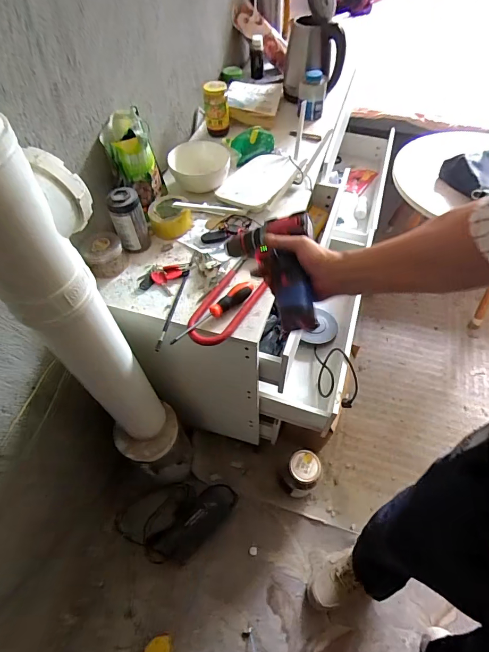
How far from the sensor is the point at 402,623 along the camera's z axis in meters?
1.002

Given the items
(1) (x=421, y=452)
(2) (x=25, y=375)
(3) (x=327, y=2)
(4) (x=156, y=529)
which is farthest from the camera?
(1) (x=421, y=452)

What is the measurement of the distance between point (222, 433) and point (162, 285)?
64.1cm

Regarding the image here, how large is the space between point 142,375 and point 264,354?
0.269 metres

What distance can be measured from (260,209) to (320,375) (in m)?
0.477

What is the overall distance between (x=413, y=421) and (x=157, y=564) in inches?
38.09

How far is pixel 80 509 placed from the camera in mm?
1011

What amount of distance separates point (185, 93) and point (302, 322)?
0.856 m

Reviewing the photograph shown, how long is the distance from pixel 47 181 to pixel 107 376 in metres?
0.399

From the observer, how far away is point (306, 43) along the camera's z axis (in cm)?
120.0

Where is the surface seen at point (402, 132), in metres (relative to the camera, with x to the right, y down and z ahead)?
(0.682, -0.833, 1.589)

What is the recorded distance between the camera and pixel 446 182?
1253mm

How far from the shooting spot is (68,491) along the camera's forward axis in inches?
38.57

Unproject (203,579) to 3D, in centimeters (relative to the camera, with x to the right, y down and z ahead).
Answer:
(-12.1, 74.3, 107.9)

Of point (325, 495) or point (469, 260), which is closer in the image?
point (469, 260)

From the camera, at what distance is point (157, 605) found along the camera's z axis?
1.046 metres

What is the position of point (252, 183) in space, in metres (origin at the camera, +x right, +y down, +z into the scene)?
(0.020, -0.351, 0.909)

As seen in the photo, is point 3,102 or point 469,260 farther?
point 3,102

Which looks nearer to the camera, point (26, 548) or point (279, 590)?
point (26, 548)

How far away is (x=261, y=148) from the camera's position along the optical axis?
0.995 m

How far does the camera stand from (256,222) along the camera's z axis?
2.870ft

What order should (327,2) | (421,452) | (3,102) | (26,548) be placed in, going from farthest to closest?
(421,452) → (327,2) → (26,548) → (3,102)

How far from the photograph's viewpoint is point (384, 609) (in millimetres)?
1025
